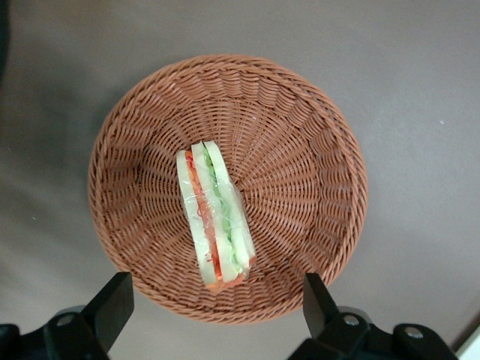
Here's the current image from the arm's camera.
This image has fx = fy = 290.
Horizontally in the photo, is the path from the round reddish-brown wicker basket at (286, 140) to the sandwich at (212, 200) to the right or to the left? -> Left
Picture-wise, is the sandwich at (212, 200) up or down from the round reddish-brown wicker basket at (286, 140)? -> Down
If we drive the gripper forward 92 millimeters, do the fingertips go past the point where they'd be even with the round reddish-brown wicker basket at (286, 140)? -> No
